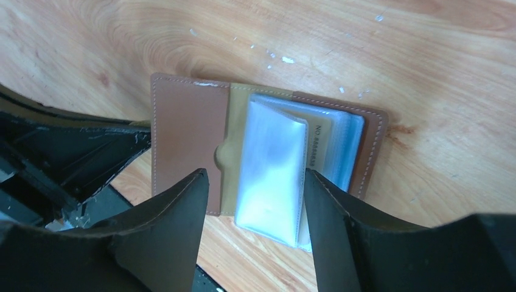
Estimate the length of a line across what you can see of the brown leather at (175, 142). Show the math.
Physical size ≈ 4.8 cm
Opposite edges: (152, 141), (217, 146)
Size in the image = sqrt((217 - 152)^2 + (146 - 141)^2) = 65 px
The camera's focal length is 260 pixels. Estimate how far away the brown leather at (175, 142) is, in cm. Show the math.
Distance from the camera = focal length * physical size / size in the image = 260 * 4.8 / 65 = 19.2 cm
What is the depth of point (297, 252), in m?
0.195
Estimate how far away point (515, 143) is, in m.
0.119
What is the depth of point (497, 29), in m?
0.113
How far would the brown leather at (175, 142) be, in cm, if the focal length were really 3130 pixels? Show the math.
Distance from the camera = focal length * physical size / size in the image = 3130 * 4.8 / 65 = 231.1 cm
